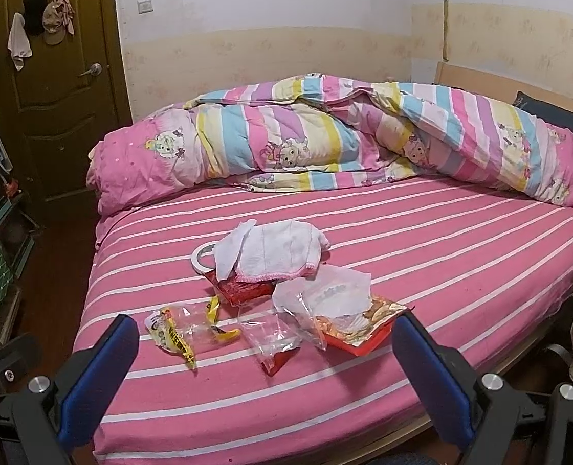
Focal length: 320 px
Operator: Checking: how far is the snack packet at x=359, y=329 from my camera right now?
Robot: Approx. 43.0 centimetres.
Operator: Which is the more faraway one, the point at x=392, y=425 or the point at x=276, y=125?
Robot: The point at x=276, y=125.
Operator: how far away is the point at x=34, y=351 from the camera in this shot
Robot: Approx. 11.3 centimetres.
